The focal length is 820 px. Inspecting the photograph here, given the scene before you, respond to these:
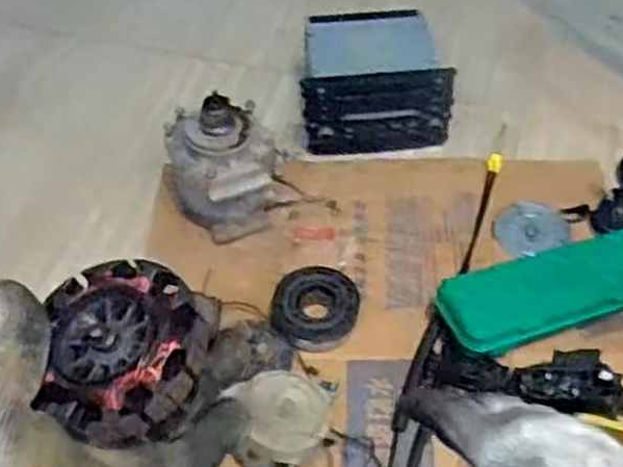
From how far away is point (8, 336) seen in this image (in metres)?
0.329

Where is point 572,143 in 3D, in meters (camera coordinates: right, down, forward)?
(0.396, -0.138, 1.233)

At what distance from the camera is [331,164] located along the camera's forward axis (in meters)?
1.200

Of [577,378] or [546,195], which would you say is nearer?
[577,378]

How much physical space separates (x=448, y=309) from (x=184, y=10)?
0.808 meters

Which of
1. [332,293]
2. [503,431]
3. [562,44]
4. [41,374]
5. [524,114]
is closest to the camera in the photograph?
[41,374]

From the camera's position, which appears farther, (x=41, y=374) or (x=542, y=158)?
(x=542, y=158)

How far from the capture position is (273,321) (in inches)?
39.35

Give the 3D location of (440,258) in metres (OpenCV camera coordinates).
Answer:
(0.169, 0.033, 1.069)

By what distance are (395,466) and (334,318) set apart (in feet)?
0.651

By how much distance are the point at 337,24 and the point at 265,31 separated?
0.740 ft

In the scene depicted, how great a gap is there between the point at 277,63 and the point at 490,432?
1059 millimetres

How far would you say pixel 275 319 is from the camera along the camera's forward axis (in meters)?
1.002

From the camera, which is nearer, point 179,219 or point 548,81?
point 179,219

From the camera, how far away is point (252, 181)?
105.6cm

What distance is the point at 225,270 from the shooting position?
1066 mm

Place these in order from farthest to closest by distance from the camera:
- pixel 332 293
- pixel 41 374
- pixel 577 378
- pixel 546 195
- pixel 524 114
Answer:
1. pixel 524 114
2. pixel 546 195
3. pixel 332 293
4. pixel 577 378
5. pixel 41 374

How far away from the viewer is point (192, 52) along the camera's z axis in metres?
1.409

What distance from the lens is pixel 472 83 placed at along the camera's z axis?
130.5cm

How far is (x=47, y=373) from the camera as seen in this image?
343mm

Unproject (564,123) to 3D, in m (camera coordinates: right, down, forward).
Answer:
(0.387, -0.169, 1.249)

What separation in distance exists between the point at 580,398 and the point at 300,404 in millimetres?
303

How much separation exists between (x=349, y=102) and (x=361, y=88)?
26 millimetres
